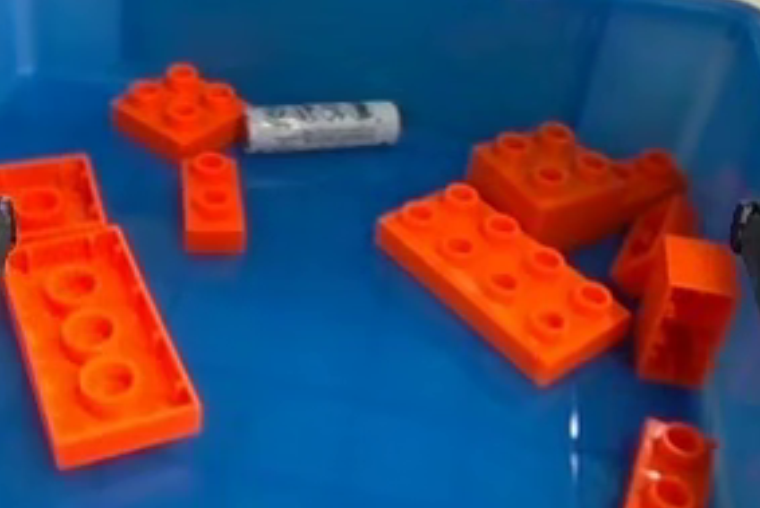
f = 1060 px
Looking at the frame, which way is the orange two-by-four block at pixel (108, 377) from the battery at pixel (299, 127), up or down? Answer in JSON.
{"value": "down"}
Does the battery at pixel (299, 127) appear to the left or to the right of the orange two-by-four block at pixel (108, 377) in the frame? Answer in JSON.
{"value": "right"}
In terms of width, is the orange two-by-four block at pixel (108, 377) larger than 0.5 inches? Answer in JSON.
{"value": true}
